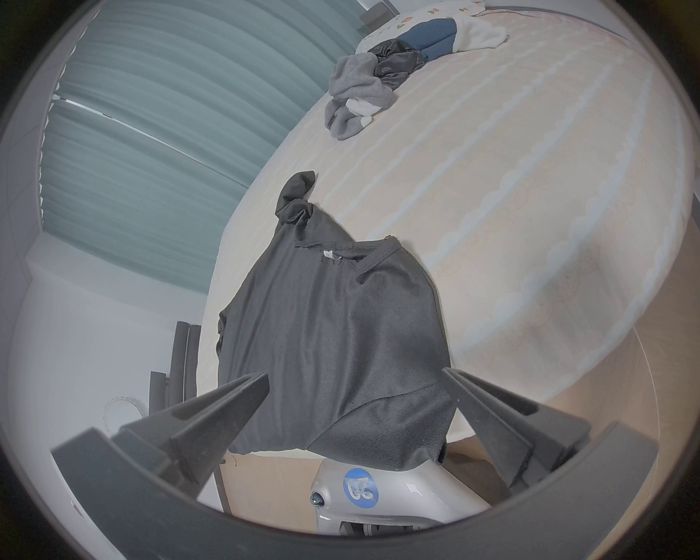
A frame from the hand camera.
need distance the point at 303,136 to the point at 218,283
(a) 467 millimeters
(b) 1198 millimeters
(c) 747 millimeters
(c)
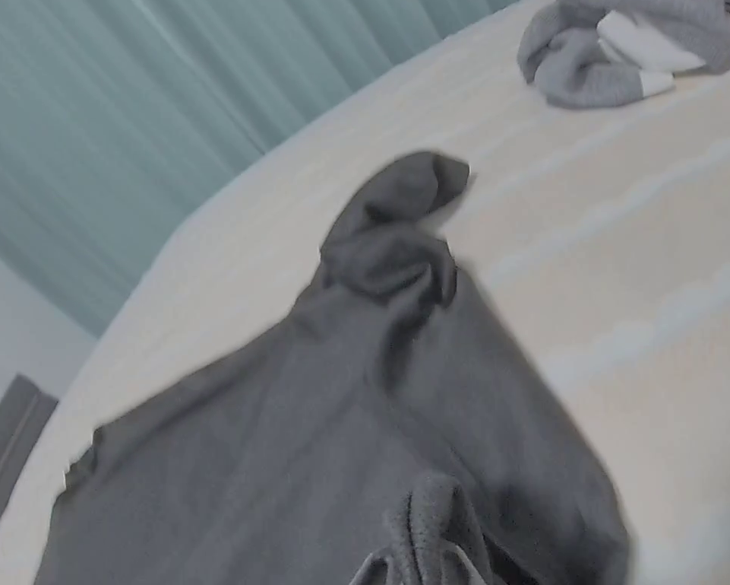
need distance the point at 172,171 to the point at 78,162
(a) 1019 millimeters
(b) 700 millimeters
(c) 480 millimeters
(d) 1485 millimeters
(c)
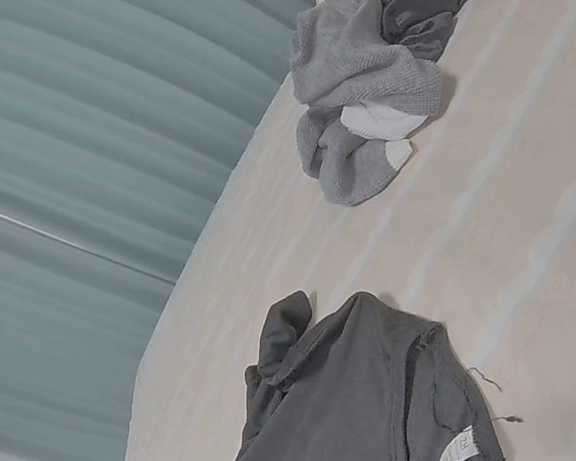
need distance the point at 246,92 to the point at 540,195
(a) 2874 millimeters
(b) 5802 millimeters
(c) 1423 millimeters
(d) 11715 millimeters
(c)
